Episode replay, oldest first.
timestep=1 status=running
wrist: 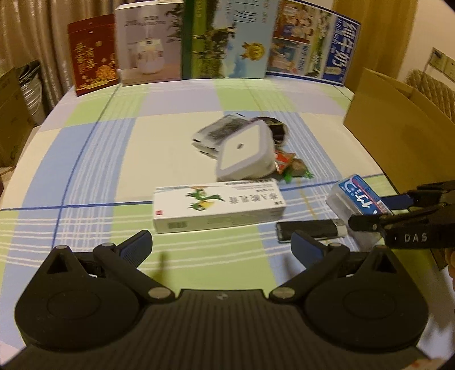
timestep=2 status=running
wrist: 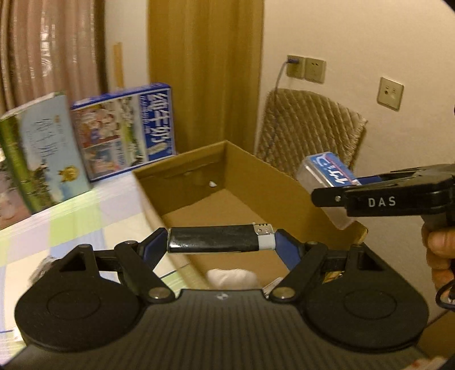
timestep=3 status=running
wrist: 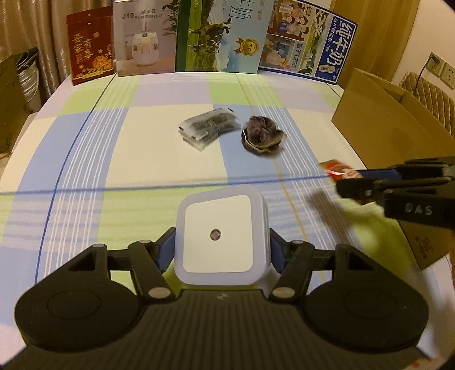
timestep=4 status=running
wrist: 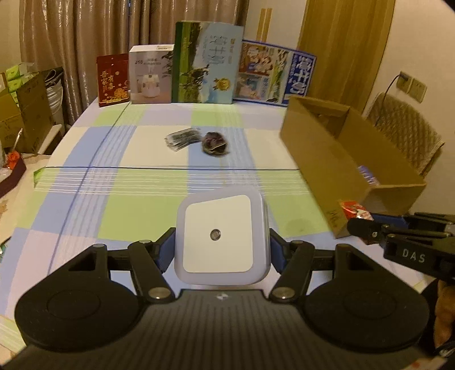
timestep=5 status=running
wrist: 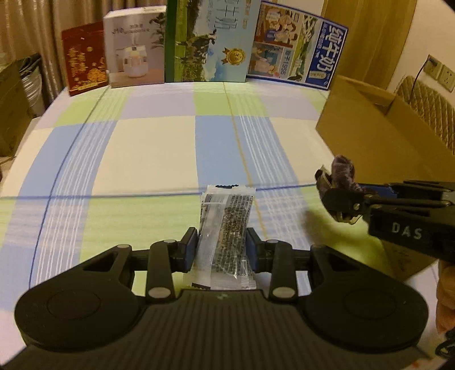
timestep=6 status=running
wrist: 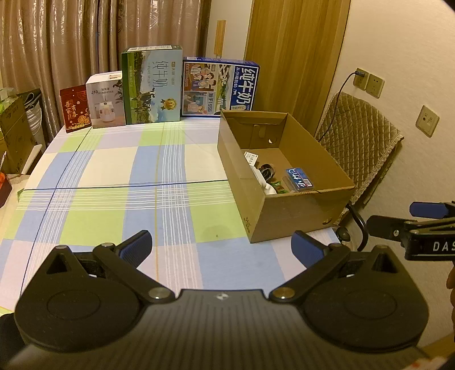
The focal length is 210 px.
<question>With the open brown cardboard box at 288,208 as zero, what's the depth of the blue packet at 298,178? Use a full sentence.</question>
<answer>The difference in camera distance, the blue packet at 298,178 minus the open brown cardboard box at 288,208, is 17.1 cm.</answer>
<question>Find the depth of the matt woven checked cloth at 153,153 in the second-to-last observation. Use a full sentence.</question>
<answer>The distance between the camera and the matt woven checked cloth at 153,153 in the second-to-last observation comes out to 30.5 cm.</answer>
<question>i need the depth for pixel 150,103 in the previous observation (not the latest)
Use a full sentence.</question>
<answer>Along the camera's viewing axis, pixel 150,103 in the previous observation (not the latest) is 39.3 cm out.</answer>
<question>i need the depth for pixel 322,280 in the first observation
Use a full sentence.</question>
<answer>The scene depth at pixel 322,280 in the first observation is 6.7 cm.</answer>
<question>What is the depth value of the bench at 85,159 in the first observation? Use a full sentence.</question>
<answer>The photo places the bench at 85,159 in the first observation at a depth of 24.7 cm.</answer>
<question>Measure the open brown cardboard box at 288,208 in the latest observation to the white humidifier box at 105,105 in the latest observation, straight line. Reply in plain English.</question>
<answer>Straight-line distance, the open brown cardboard box at 288,208 in the latest observation to the white humidifier box at 105,105 in the latest observation: 66.5 cm.</answer>
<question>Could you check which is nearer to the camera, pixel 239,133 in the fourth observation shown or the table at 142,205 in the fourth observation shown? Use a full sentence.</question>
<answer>For pixel 239,133 in the fourth observation shown versus the table at 142,205 in the fourth observation shown, closer to the camera is the table at 142,205 in the fourth observation shown.</answer>
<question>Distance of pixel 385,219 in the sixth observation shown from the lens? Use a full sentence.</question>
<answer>The camera sees pixel 385,219 in the sixth observation shown at a depth of 14.1 cm.</answer>
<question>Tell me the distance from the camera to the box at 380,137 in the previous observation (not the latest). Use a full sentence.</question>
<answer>The box at 380,137 in the previous observation (not the latest) appears at a camera distance of 23.5 cm.</answer>
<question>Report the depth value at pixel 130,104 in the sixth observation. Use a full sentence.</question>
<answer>The estimated depth of pixel 130,104 in the sixth observation from the camera is 65.9 cm.</answer>
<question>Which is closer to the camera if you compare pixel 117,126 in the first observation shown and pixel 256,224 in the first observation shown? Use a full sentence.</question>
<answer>Between pixel 117,126 in the first observation shown and pixel 256,224 in the first observation shown, the one closer to the camera is pixel 256,224 in the first observation shown.</answer>
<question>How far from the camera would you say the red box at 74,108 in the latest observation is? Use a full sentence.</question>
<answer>In camera coordinates, the red box at 74,108 in the latest observation has a depth of 59.5 cm.</answer>
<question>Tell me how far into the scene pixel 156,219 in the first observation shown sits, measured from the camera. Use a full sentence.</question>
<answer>The scene depth at pixel 156,219 in the first observation shown is 17.9 cm.</answer>
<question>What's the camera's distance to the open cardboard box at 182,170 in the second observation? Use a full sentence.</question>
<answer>The open cardboard box at 182,170 in the second observation is at a depth of 41.7 cm.</answer>
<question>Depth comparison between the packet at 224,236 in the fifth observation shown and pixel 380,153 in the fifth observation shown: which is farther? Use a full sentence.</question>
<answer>Out of the packet at 224,236 in the fifth observation shown and pixel 380,153 in the fifth observation shown, the one further from the camera is pixel 380,153 in the fifth observation shown.</answer>
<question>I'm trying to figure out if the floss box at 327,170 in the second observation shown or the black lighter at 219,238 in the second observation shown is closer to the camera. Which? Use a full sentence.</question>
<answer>Looking at the floss box at 327,170 in the second observation shown and the black lighter at 219,238 in the second observation shown, the camera sits closer to the black lighter.</answer>
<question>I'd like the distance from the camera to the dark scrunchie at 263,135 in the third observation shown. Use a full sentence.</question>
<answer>From the lens, the dark scrunchie at 263,135 in the third observation shown is about 26.7 cm away.</answer>
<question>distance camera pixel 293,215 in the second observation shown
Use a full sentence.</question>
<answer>From where the picture was taken, pixel 293,215 in the second observation shown is about 36.6 cm away.</answer>
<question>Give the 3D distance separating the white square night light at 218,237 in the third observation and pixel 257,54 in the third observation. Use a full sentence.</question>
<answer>As the crow flies, the white square night light at 218,237 in the third observation to pixel 257,54 in the third observation is 46.7 cm.</answer>
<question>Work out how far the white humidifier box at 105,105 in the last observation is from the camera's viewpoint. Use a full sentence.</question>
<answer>The white humidifier box at 105,105 in the last observation sits 62.7 cm from the camera.</answer>
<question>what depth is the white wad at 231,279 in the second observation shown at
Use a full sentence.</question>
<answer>The white wad at 231,279 in the second observation shown is at a depth of 27.6 cm.</answer>
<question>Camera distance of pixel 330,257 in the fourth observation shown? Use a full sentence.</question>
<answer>Pixel 330,257 in the fourth observation shown sits 8.5 cm from the camera.</answer>
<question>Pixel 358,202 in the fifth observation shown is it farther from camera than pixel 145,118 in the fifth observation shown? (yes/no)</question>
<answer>no</answer>
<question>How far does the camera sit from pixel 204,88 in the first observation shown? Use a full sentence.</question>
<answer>Pixel 204,88 in the first observation shown is at a depth of 40.6 cm.</answer>
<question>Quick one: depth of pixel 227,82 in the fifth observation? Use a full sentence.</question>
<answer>Along the camera's viewing axis, pixel 227,82 in the fifth observation is 49.2 cm out.</answer>
